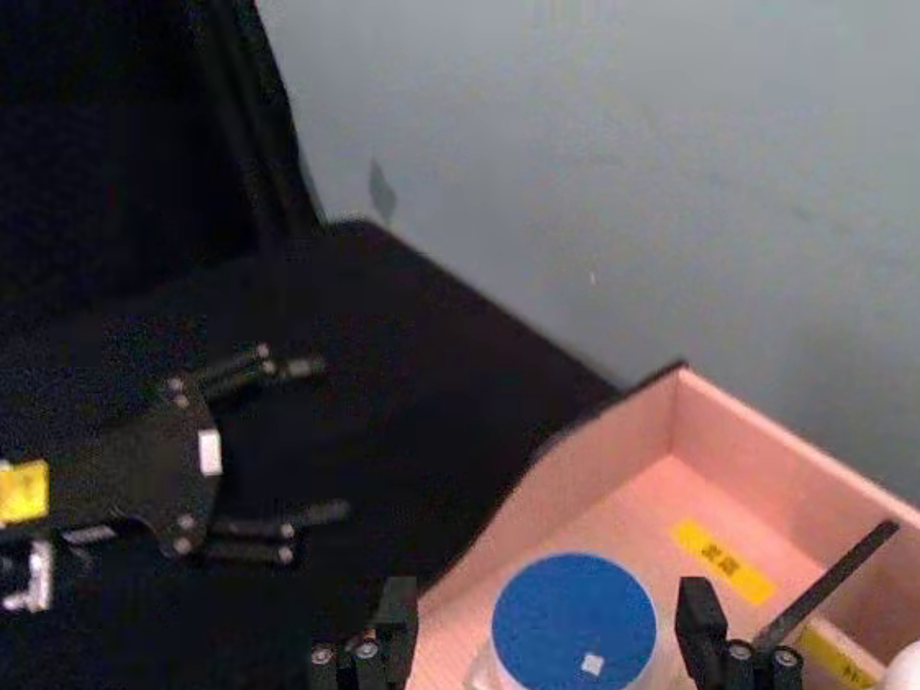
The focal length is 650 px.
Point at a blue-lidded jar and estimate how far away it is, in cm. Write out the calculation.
Location: (573, 631)
Edges: (492, 637), (656, 641)
Size in pixels = √((656 - 492)² + (641 - 637)²) = 164 px
Physical size ≈ 5.1 cm
Distance from the camera = focal length × physical size / size in pixels = 650 × 5.1 / 164 = 20.2 cm
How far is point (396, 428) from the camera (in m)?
0.48
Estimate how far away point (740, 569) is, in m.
0.28
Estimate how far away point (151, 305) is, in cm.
65.4
